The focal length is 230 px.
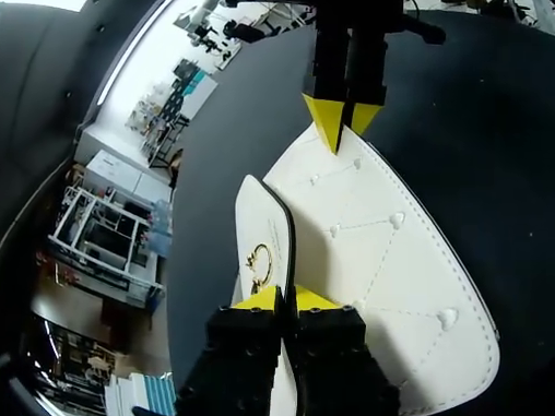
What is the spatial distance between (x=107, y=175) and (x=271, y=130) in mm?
4862

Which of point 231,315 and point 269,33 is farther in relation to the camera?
point 269,33

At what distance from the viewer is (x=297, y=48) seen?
493 mm

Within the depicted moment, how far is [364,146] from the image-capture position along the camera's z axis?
131mm

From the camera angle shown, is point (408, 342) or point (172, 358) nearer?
point (408, 342)

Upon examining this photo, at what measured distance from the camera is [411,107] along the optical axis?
0.17 meters

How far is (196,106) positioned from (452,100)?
1.62 m

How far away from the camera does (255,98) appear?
53.3cm

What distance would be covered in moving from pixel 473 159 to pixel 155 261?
4.25m

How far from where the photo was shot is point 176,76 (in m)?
4.39

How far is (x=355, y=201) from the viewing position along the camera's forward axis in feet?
0.41

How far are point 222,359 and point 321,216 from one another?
0.10 m

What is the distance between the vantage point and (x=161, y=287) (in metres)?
3.02

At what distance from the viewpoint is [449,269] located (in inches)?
2.92

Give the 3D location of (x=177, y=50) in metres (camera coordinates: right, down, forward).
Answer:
(-2.332, -3.597, 4.050)

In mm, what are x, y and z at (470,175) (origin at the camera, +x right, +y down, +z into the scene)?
(131, -22, 116)

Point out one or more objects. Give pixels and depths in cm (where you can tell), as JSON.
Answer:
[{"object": "thin upright panel", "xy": [260, 218], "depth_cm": 16.9}, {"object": "white handbag", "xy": [393, 263], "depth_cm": 9.5}, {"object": "gold ring clasp", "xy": [260, 259]}]

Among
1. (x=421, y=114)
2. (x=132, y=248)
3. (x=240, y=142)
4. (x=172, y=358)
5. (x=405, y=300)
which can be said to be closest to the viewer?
(x=405, y=300)
